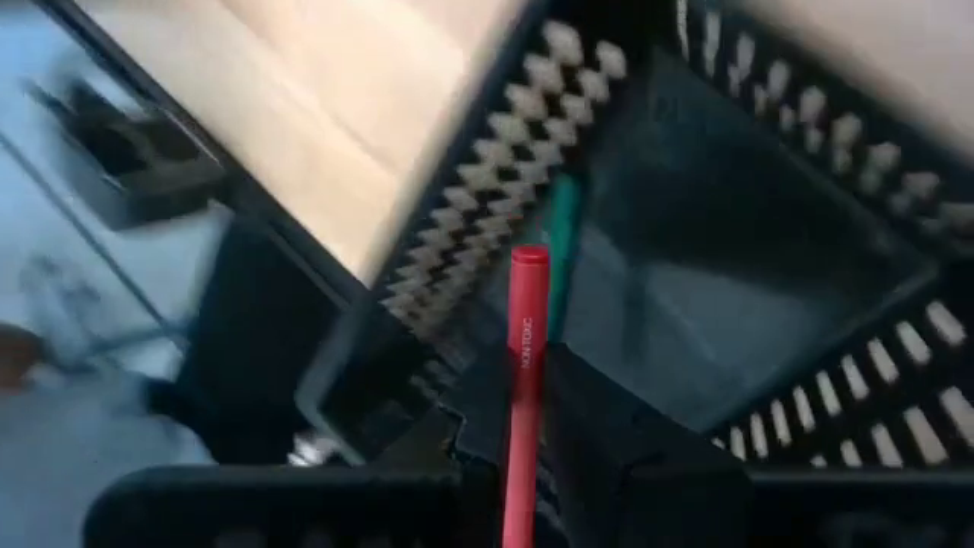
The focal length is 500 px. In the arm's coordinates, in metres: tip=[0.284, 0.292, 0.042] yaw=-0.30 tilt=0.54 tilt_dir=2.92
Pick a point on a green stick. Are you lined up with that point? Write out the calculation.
Green stick: pixel (563, 229)
Spot straight below the gripper: (606, 279)
Error right in the image ≈ -0.012 m
Error up in the image ≈ 0.015 m
Image right, in the arm's axes = (cos(yaw), sin(yaw)) = (cos(-0.30), sin(-0.30)) = (0.955, -0.296)
Image up, in the arm's axes = (-sin(yaw), cos(yaw)) = (0.296, 0.955)
Move = error right × image right + error up × image up = -0.012 × (0.955, -0.296) + 0.015 × (0.296, 0.955) = (-0.007, 0.018) m
New position = tip + move = (0.284, 0.292) + (-0.007, 0.018) = (0.277, 0.310) m
Length of the move = √((-0.007)² + 0.018²) = 0.019 m
Lined up (within 0.02 m)? 0.019 < 0.02, so yes
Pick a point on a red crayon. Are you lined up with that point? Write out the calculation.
Red crayon: pixel (527, 329)
Spot straight below the gripper: (606, 279)
Error right in the image ≈ 0.001 m
Error up in the image ≈ 0.011 m (as if seen from straight overhead; perspective puts the point's pixel below the landing spot)
Image right, in the arm's axes = (cos(yaw), sin(yaw)) = (cos(-0.30), sin(-0.30)) = (0.955, -0.296)
Image up, in the arm's axes = (-sin(yaw), cos(yaw)) = (0.296, 0.955)
Move = error right × image right + error up × image up = 0.001 × (0.955, -0.296) + 0.011 × (0.296, 0.955) = (0.004, 0.010) m
New position = tip + move = (0.284, 0.292) + (0.004, 0.010) = (0.288, 0.302) m
Length of the move = √(0.004² + 0.010²) = 0.011 m
Lined up (within 0.02 m)? 0.011 < 0.02, so yes
